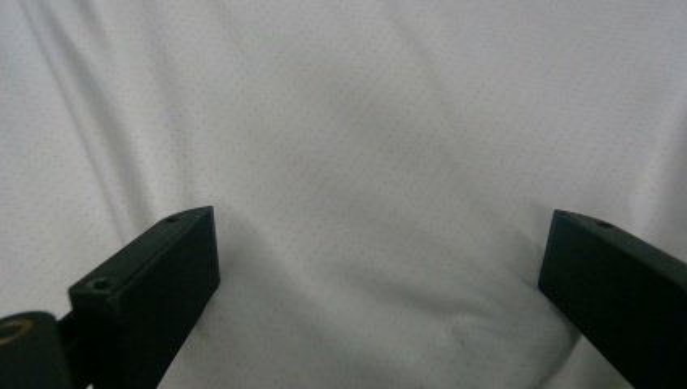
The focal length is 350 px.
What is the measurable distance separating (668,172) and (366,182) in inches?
4.57

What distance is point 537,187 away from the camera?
0.443 ft

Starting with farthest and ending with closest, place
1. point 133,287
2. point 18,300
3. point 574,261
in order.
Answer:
1. point 18,300
2. point 574,261
3. point 133,287

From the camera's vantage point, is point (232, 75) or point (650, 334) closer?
point (650, 334)

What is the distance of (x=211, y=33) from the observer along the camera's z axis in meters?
0.145

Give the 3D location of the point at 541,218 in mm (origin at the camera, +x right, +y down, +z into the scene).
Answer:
(76, 9, 134)

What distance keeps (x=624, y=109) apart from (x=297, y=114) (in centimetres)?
13.1

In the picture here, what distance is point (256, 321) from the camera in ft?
0.416

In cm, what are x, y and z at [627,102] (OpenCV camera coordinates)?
(11.5, -3.7, 14.1)

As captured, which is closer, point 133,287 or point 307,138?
point 133,287

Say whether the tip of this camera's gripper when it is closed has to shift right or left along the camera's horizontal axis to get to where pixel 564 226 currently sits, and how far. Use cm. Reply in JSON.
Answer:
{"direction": "right", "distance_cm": 4.8}

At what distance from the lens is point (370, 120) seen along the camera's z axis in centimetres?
13.8

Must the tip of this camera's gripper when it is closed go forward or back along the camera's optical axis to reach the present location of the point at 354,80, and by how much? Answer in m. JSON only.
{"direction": "forward", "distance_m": 0.028}

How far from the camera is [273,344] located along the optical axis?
125mm

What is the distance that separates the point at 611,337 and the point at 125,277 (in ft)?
0.328

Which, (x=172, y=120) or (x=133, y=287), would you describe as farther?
(x=172, y=120)

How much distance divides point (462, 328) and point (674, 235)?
87mm

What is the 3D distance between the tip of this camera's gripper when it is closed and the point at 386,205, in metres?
0.022

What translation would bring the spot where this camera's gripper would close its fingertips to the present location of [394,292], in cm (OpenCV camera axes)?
(1.0, 2.9, 1.6)

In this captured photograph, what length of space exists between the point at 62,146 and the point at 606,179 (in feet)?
0.698

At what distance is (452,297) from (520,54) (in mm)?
102

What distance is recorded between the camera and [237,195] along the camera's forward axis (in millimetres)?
134

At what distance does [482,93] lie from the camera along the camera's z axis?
13.9cm

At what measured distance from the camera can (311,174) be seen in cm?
13.5

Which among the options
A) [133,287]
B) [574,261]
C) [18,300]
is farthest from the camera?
[18,300]

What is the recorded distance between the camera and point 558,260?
0.093 m

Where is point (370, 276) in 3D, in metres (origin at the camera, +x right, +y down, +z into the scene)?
(0.010, 0.030, 0.128)
